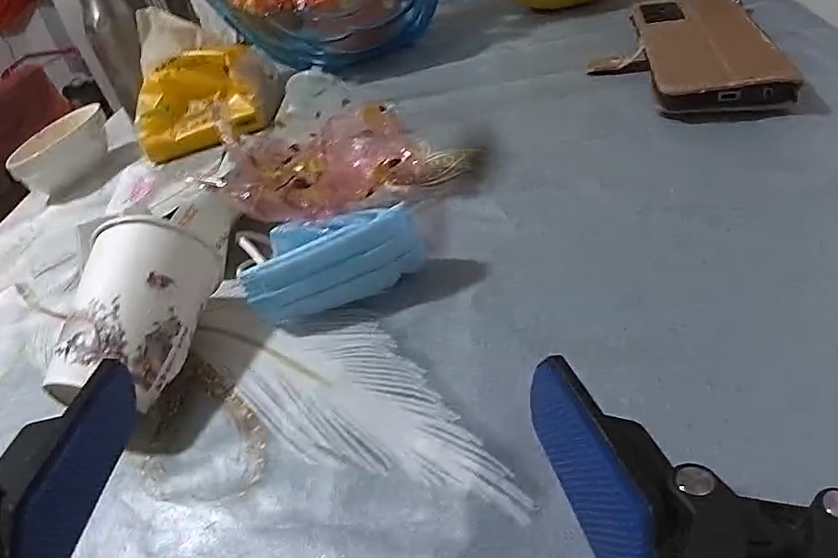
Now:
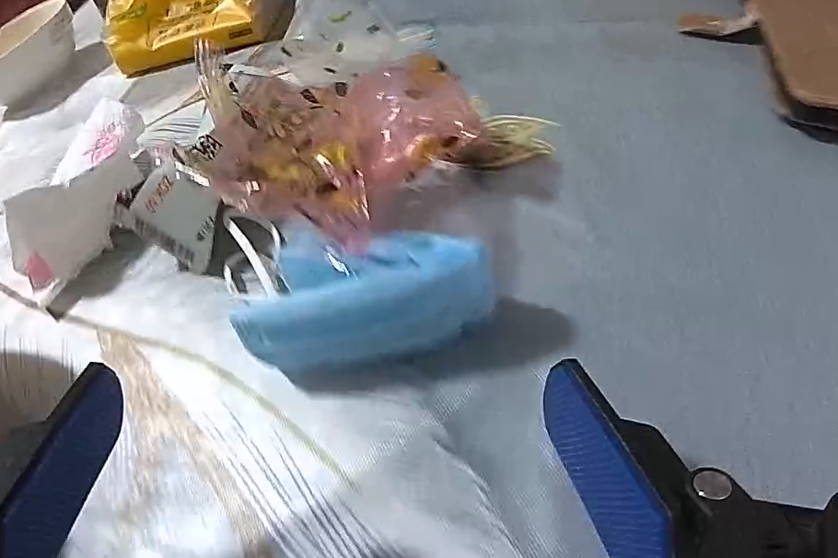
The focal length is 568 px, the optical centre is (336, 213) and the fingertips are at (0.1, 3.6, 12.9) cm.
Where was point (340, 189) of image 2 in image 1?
[317, 203]
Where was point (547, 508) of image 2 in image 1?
[468, 376]
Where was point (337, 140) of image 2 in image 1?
[316, 173]
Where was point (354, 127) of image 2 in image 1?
[327, 163]
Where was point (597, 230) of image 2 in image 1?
[510, 211]
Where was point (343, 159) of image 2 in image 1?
[319, 185]
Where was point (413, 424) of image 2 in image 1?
[370, 340]
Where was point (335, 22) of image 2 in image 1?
[314, 97]
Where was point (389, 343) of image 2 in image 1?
[350, 288]
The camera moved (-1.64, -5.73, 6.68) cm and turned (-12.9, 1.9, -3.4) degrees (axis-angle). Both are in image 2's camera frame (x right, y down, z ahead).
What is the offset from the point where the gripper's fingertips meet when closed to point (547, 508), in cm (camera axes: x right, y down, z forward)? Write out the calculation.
Same point in image 1: (468, 376)
Lens distortion: too large to triangulate
Depth by eye ≈ 11.9 cm
Right of the camera ≈ 5.2 cm
Down from the camera ≈ 7.3 cm
Offset = (right, down, depth) − fingertips = (5.2, 7.3, 11.9) − (0.1, 3.6, 12.9) = (5.1, 3.7, -1.0) cm
Would the fingertips close on that exact spot? no
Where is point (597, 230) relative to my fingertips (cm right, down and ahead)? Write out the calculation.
Same point in image 1: (510, 211)
Lens distortion: noticeable, but triangulation still works here
With the camera's turn undone = (510, 211) rotated by (12.9, -1.9, 3.4) degrees = (497, 92)
Parallax in y = 92 − 230 = -138 px
Pixels from centre = 92 − 213 = -121 px
Depth = (focal length × move down − pixels from centre × move ahead) / parallax = (568 × (-5.73) − (-121) × 6.68) / (-138) = (-3254.64 − (-808.28)) / (-138) = -2446.36 / (-138) = 17.7 cm
Right of the camera ≈ 8.8 cm
Down from the camera ≈ 0.6 cm
Offset = (right, down, depth) − fingertips = (8.8, 0.6, 17.7) − (0.1, 3.6, 12.9) = (8.7, -3.0, 4.8) cm
Would the fingertips close on that exact spot? no
